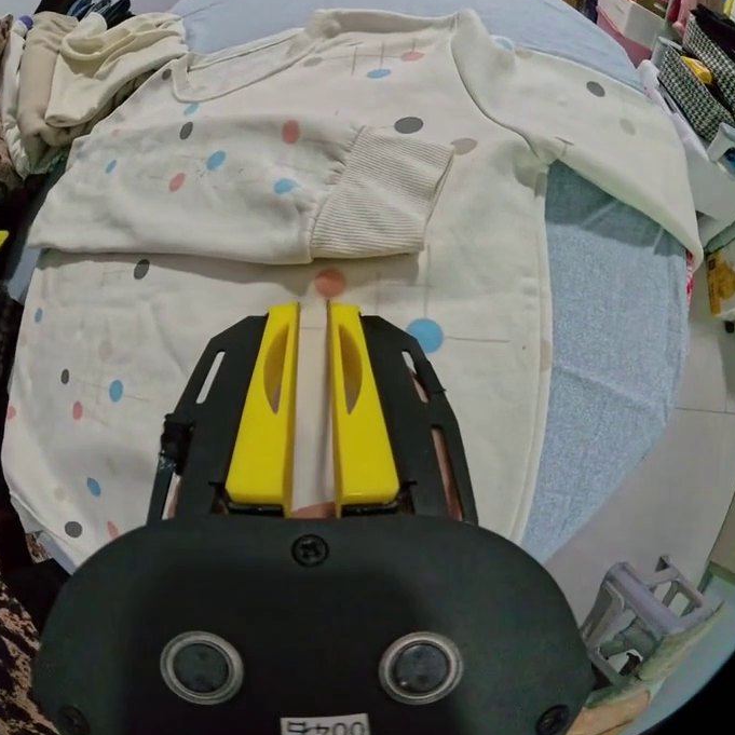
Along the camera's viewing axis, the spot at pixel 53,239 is eight inches out.
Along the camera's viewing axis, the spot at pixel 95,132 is eight inches out.
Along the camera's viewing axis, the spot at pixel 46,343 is eight inches out.
